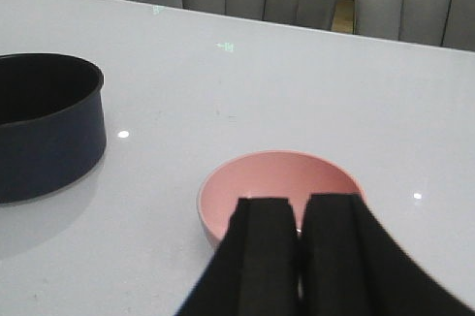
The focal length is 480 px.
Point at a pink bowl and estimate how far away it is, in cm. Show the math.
Pixel: (287, 174)
Endpoints: (198, 207), (348, 174)
Apparent size = √((348 - 198)² + (207 - 174)²) = 154 px
True size ≈ 13.1 cm
Depth = focal length × true size / apparent size = 480 × 13.1 / 154 = 40.8 cm
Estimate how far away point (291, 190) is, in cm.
44.2
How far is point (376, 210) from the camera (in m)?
0.468
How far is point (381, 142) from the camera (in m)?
0.584
